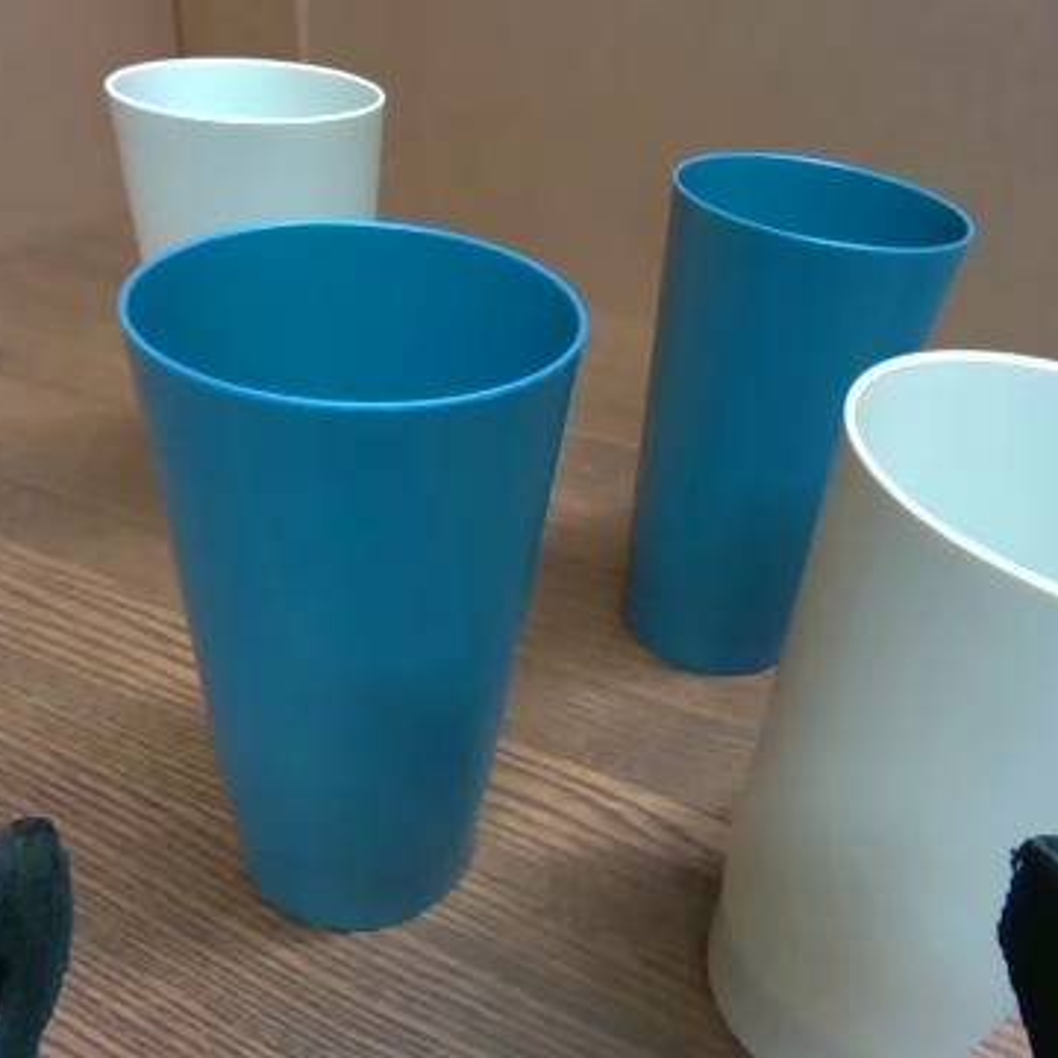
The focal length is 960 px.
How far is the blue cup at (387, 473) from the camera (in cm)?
24.8
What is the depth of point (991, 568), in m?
0.140
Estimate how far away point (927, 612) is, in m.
0.151
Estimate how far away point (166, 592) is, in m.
0.358
